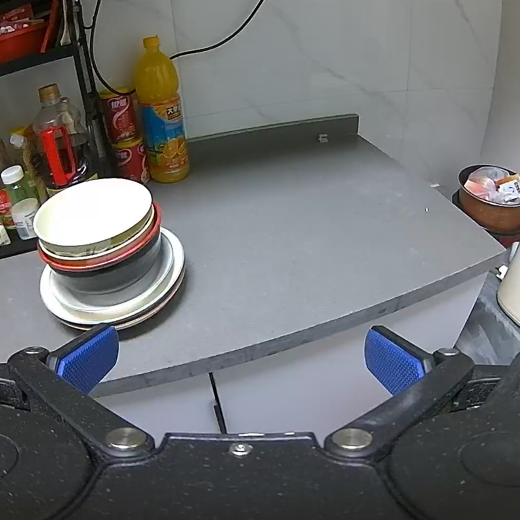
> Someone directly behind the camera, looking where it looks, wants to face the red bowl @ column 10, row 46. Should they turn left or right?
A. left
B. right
A
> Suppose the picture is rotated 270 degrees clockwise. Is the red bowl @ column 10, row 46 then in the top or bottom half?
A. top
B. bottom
B
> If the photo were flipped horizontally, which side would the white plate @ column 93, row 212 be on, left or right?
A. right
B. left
A
